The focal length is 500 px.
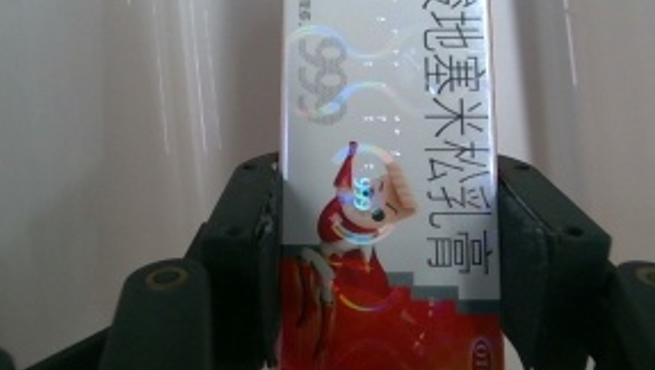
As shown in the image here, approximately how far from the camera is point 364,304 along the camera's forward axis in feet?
0.289

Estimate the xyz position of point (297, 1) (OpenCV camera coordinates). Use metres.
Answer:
(-0.006, -0.037, 0.099)

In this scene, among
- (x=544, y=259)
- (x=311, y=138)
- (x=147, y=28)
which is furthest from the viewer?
(x=147, y=28)

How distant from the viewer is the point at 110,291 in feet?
0.631

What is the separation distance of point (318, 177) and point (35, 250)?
0.487 ft

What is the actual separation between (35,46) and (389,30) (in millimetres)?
156

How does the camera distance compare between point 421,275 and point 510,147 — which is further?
point 510,147

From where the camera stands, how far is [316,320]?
0.088 m

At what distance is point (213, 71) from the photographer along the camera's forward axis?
0.192 metres

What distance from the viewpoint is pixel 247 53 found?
192mm

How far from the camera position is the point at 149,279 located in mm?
71

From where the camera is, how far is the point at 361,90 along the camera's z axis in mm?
95

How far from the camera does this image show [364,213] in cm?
9.1

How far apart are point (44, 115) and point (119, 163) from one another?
34 mm

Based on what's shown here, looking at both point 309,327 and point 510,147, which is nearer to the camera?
point 309,327

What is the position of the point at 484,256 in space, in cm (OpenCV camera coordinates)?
(2.8, 1.3, 8.9)

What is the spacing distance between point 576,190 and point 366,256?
146 mm

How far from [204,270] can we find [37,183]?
0.493 ft

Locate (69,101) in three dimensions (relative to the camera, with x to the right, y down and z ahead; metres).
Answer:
(-0.098, -0.032, 0.190)

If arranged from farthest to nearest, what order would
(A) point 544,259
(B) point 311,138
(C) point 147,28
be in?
(C) point 147,28, (B) point 311,138, (A) point 544,259

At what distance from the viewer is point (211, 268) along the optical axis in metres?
0.075

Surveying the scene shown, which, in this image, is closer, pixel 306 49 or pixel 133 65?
pixel 306 49

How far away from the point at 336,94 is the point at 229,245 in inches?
1.47
